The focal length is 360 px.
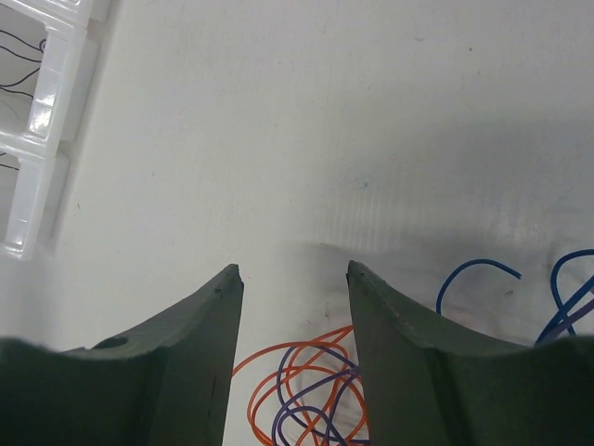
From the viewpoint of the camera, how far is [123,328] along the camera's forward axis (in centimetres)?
30.9

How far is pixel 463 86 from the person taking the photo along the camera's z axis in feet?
0.50

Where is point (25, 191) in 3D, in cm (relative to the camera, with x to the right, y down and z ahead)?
(-26.2, -3.5, 34.5)

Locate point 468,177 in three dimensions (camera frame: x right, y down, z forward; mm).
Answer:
(71, -21, 149)

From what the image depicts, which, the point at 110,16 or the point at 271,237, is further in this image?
the point at 110,16

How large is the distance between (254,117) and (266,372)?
0.501 ft

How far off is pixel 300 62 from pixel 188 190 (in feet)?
0.39

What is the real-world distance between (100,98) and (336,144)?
0.27 meters

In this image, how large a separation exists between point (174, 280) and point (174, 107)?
129 mm

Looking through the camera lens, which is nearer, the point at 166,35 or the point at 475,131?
the point at 475,131

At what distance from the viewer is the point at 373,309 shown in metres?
0.10

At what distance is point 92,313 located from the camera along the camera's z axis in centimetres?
34.5

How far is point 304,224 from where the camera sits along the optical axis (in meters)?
0.20

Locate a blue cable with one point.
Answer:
(477,261)

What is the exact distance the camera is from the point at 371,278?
0.12m

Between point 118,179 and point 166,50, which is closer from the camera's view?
point 166,50

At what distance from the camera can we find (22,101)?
40.2 cm

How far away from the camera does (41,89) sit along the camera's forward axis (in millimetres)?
314
